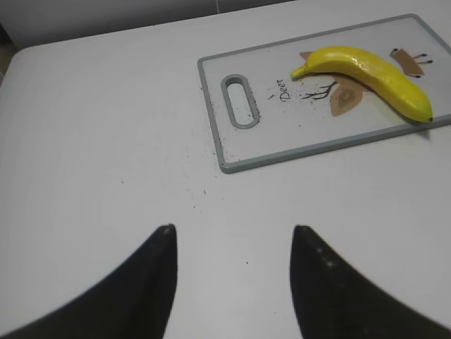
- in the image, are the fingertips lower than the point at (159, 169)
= yes
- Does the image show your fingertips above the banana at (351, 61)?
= no
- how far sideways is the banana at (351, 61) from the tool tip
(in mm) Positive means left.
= -160
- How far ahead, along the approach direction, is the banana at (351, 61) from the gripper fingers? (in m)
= 0.38
